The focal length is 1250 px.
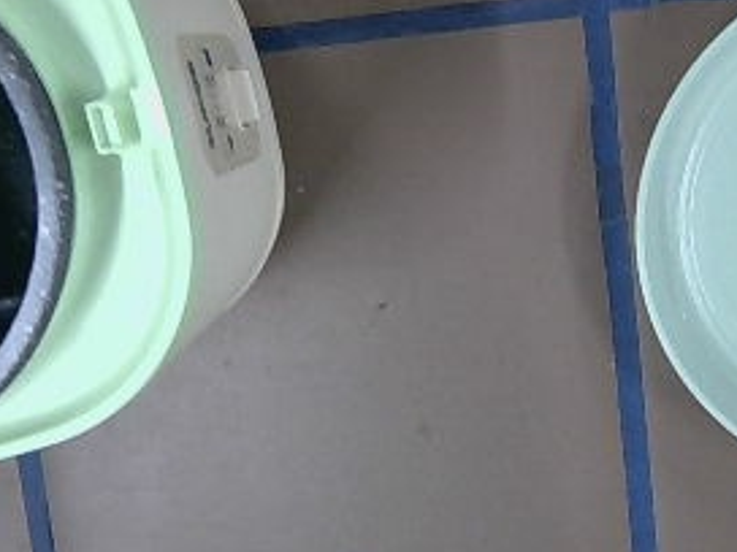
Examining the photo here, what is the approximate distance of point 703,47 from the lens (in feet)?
1.507

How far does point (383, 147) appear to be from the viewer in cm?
48.8

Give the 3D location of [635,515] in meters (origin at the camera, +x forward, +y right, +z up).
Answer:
(0.502, 0.107, -0.096)

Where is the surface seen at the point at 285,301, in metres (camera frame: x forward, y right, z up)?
(0.508, -0.033, -0.010)

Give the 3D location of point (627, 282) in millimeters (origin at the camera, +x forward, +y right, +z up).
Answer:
(484, 101, -3)

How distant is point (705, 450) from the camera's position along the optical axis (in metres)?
0.492

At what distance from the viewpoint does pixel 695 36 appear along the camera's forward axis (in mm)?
459

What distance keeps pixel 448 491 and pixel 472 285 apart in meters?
0.086

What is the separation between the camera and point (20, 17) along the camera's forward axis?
32.0cm

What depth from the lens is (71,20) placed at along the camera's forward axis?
322mm

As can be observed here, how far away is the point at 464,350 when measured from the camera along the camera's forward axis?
0.500 metres

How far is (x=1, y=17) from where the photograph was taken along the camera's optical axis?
1.046 ft

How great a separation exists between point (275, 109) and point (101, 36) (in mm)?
172

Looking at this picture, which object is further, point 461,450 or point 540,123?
point 461,450

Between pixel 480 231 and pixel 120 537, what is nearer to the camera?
pixel 480 231

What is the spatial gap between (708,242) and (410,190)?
117 mm

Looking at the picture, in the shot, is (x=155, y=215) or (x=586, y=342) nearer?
(x=155, y=215)

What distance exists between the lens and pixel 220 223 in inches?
14.73

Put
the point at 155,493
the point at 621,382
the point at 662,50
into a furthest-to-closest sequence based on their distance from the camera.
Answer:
the point at 155,493 > the point at 621,382 > the point at 662,50

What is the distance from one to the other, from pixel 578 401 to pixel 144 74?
242 millimetres

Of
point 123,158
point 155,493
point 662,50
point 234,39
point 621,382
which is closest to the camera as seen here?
point 123,158

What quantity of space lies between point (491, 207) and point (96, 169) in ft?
0.638
